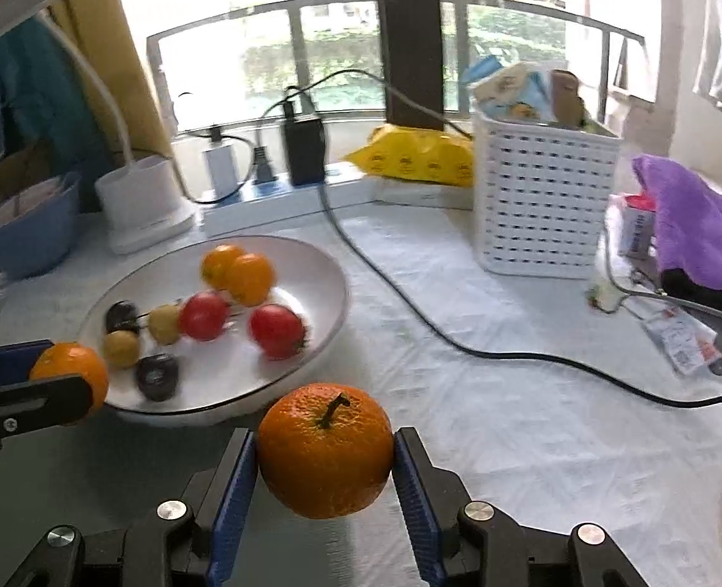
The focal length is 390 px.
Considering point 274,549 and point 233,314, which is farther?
point 233,314

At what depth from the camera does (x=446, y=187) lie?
1.188ft

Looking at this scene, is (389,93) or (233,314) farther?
(389,93)

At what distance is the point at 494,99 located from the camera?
0.758 ft

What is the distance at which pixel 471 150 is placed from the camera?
34.3cm

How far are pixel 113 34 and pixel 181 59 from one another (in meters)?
1.594

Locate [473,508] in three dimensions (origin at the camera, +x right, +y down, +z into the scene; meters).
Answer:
(0.026, 0.046, 0.073)

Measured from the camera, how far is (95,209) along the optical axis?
45.6 cm

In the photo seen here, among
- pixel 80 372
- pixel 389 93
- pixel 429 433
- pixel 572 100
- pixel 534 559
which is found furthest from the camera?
pixel 389 93

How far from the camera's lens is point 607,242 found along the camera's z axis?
0.991 feet

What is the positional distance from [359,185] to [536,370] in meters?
0.256

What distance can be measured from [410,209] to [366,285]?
13.4cm

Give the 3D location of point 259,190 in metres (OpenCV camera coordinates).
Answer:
(-0.101, -0.107, 0.377)

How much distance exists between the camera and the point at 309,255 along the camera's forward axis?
268mm

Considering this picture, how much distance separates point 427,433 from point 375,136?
1.026 ft

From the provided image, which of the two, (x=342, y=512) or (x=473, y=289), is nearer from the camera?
(x=342, y=512)

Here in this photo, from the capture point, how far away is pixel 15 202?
339 millimetres

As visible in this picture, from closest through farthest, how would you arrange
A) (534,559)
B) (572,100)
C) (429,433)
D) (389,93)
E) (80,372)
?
(534,559)
(80,372)
(429,433)
(572,100)
(389,93)

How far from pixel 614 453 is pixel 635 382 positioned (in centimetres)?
5.7

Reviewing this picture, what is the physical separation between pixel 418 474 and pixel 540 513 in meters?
0.097

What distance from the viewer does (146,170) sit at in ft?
1.183

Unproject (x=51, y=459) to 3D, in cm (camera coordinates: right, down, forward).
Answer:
(-18.2, 9.4, 15.9)

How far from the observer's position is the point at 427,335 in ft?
0.767
